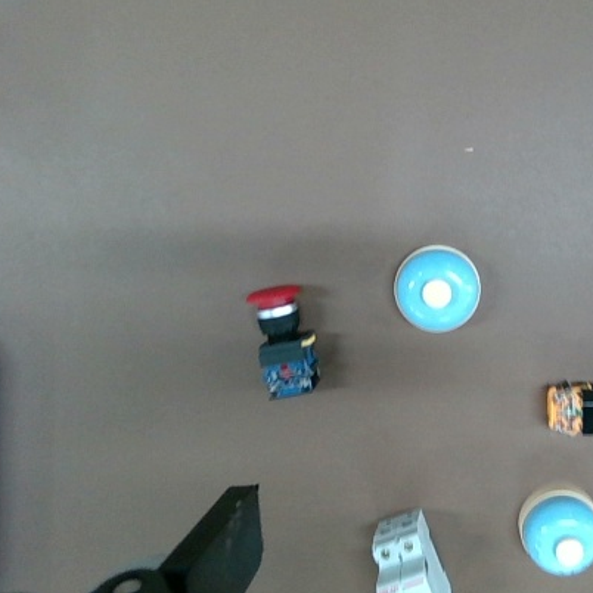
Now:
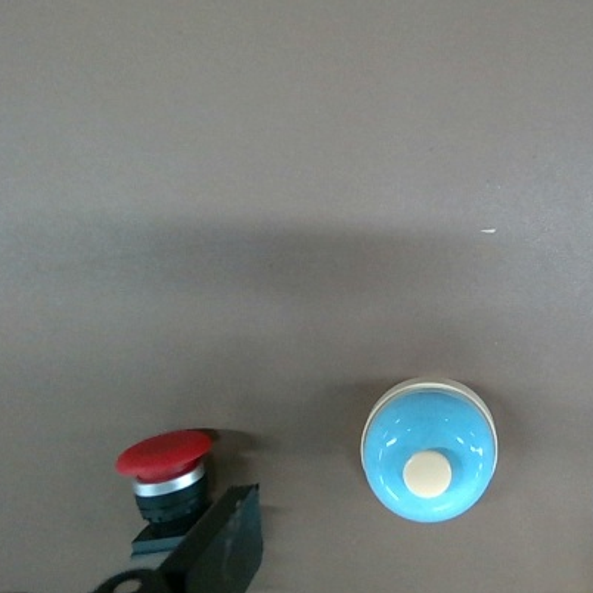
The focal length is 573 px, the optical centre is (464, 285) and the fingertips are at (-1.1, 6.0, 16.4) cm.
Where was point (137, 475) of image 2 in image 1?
[259, 306]
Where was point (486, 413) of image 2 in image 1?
[472, 265]
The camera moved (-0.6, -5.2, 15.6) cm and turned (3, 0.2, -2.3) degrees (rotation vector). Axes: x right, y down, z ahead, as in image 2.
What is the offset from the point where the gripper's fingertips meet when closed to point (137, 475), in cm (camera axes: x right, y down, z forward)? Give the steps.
Match in image 1: (259, 306)
Lens distortion: small
Corrected for the turn = (259, 306) rotated by (-3, -0.2, 2.3) degrees = (255, 328)
Shift in y = 328 - 475 = -147 px
Pixels from centre = 328 - 285 = 43 px
Depth = (focal length * move down - pixels from centre * move ahead) / shift = (573 * (-5.2) - 43 * 15.6) / (-147) = (-2979.6 - 670.8) / (-147) = -3650.4 / (-147) = 24.8 cm
Right of the camera: about -14.3 cm
Down from the camera: about 8.3 cm
From the fingertips = (right, down, depth) - fingertips = (-14.3, 8.3, 24.8) - (-1.1, 6.0, 16.4) = (-13.2, 2.3, 8.4) cm
Between the fingers? no
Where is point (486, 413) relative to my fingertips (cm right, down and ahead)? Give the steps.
Match in image 1: (472, 265)
Lens distortion: small
Corrected for the turn = (472, 265) rotated by (-3, -0.2, 2.3) degrees = (470, 295)
Shift in y = 295 - 413 = -118 px
Pixels from centre = 295 - 285 = 10 px
Depth = (focal length * move down - pixels from centre * move ahead) / shift = (573 * (-5.2) - 10 * 15.6) / (-118) = (-2979.6 - 156) / (-118) = -3135.6 / (-118) = 26.6 cm
Right of the camera = (x - centre x) * depth / focal length = (486 - 464) * 26.6 / 573 = 1.0 cm
Down from the camera = (y - centre y) * depth / focal length = (413 - 285) * 26.6 / 573 = 5.9 cm
From the fingertips = (right, down, depth) - fingertips = (1.0, 5.9, 26.6) - (-1.1, 6.0, 16.4) = (2.1, -0.1, 10.2) cm
Between the fingers? no
